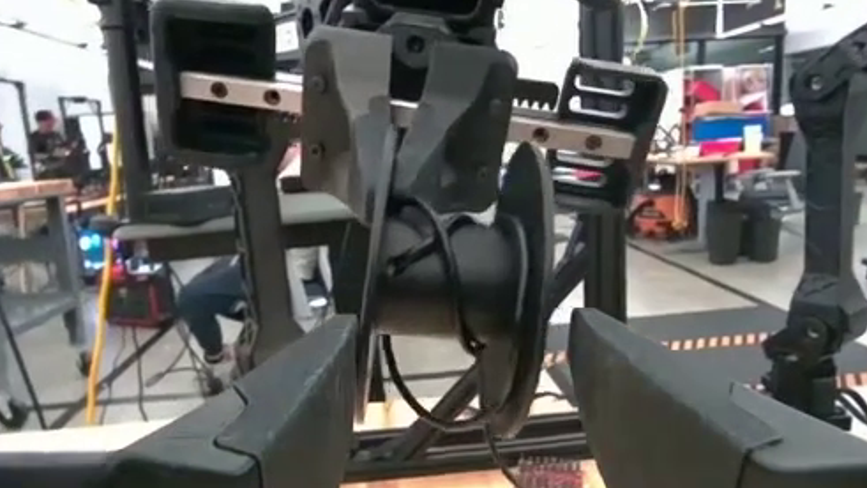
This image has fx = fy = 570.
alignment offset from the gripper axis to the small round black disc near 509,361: 0.008 metres to the right / 0.009 metres down
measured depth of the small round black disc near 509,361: 0.118 metres
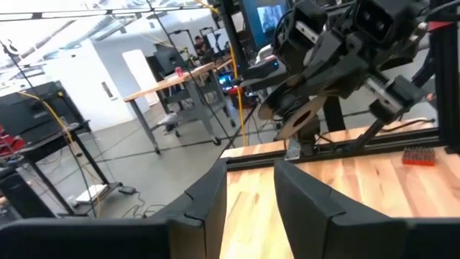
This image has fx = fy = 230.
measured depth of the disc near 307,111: 0.263 metres
